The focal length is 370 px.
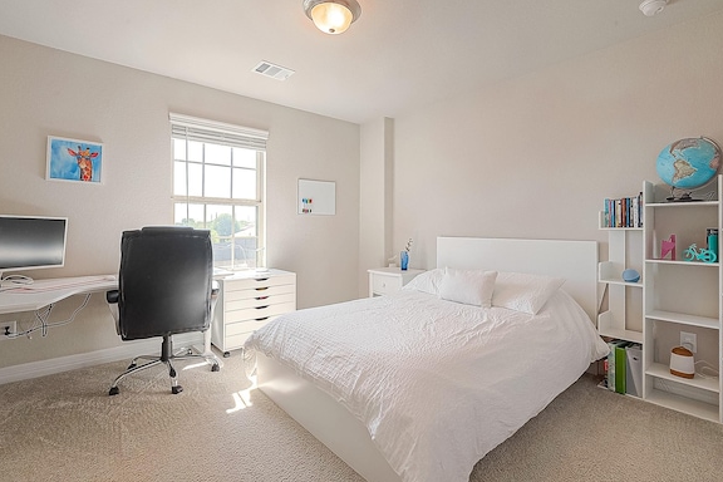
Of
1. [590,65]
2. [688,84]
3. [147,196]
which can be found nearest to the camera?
[688,84]

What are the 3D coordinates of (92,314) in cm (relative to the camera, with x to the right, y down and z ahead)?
(-226, 62, 318)

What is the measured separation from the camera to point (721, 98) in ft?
7.41

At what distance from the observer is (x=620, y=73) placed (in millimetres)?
2672

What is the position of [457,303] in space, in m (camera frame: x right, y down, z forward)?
(0.77, 0.49, 2.88)

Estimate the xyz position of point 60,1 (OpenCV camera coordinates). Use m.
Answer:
(-1.88, -1.50, 2.35)

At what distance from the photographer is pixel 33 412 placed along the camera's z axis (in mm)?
2389

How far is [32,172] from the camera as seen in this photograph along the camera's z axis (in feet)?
9.58

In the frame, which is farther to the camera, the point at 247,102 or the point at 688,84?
the point at 247,102

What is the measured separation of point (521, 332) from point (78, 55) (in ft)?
13.0

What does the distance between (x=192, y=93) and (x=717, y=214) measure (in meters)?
4.36

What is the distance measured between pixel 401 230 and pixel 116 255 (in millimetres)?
2918

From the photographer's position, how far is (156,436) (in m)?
2.13

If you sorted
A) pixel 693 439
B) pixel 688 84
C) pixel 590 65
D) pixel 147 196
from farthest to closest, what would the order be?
pixel 147 196
pixel 590 65
pixel 688 84
pixel 693 439

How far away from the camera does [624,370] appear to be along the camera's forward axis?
249 cm

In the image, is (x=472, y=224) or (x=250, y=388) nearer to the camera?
(x=250, y=388)

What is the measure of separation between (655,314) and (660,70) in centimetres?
171

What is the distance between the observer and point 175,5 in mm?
2337

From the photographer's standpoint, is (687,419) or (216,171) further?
(216,171)

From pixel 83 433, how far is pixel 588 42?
4204 millimetres

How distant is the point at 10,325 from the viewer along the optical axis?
2836mm

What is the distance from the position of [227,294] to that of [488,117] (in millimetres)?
2997

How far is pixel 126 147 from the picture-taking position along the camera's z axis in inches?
130
